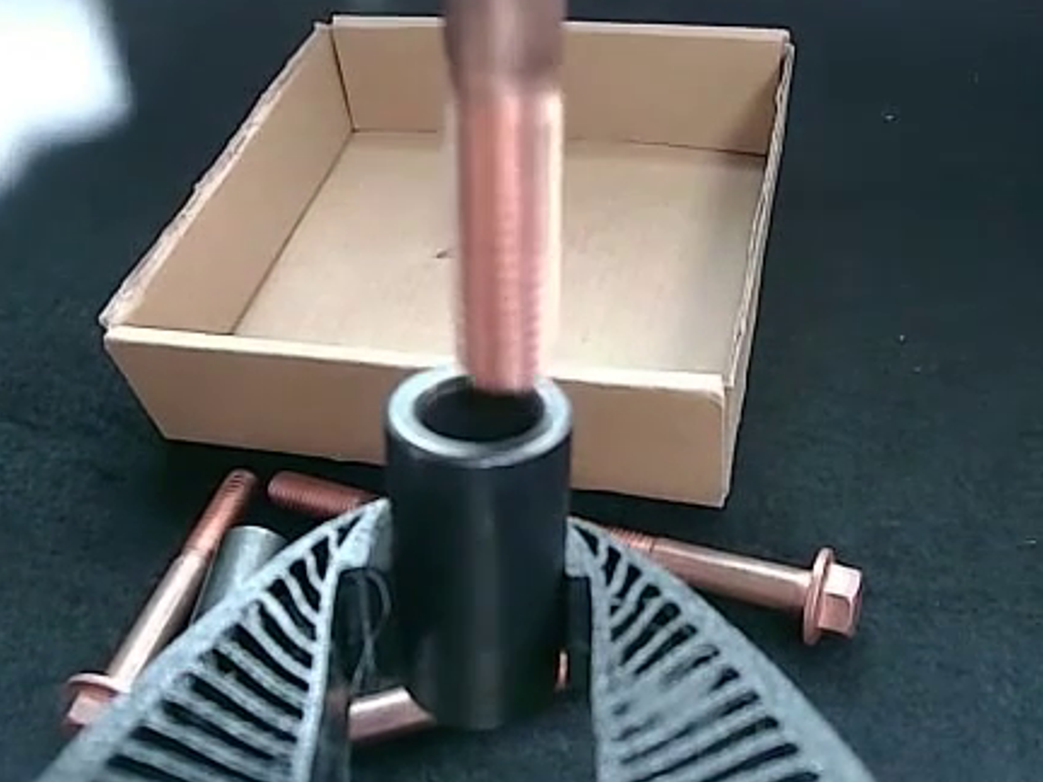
Looking through the camera, the cardboard box near (x=298, y=363) is about 0.259 m away.
Edge to edge, the dark cylinder near (x=474, y=459) spans 0.018 m.
The physical length of the dark cylinder near (x=474, y=459) comes to roughly 0.038 m.
Between the bolt near (x=172, y=590) and the dark cylinder near (x=474, y=459), the greater distance from the camera belongs to the bolt.
